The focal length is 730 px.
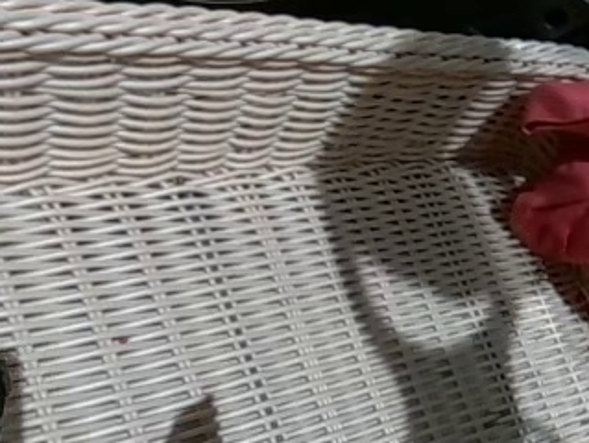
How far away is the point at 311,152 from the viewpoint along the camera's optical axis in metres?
0.287

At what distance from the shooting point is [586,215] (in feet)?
1.081

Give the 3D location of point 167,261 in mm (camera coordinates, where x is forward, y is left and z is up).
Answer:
(247, 44, -14)

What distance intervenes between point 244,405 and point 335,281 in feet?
0.216

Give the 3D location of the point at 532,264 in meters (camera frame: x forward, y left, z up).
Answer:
(0.354, -0.112, -0.021)

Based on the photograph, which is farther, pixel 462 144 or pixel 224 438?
pixel 462 144

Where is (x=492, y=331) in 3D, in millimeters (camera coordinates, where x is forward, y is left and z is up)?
(324, -86, -49)

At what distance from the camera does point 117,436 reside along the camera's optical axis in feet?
0.704

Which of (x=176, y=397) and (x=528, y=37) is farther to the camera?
(x=528, y=37)

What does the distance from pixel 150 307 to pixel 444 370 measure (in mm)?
130

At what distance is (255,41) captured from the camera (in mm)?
237

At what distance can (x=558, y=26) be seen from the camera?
34.4 cm

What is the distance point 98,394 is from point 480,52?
19.4 centimetres

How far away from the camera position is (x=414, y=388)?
288mm

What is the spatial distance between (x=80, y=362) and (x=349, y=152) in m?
0.140

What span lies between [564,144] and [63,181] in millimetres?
230

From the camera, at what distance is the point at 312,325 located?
0.891 feet

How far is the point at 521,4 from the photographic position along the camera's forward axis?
0.336 m

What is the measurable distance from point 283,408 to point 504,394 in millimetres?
113

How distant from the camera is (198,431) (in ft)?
0.756
